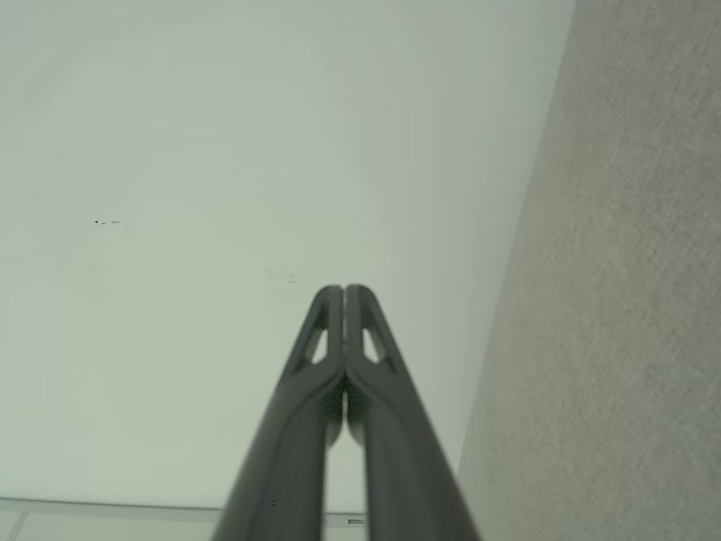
(1) Tell me the distance between the camera and the pale wall at (56, 198). Reply in plain English.
Solution: Roughly 0.585 meters.
(2) Depth order question: does the spot at (585, 369) come after the spot at (74, 68) going away from the camera? Yes or no?
Solution: No
(3) Distance of the spot at (604, 32) from the lens? Reply in plain English.
Solution: About 0.265 meters from the camera.
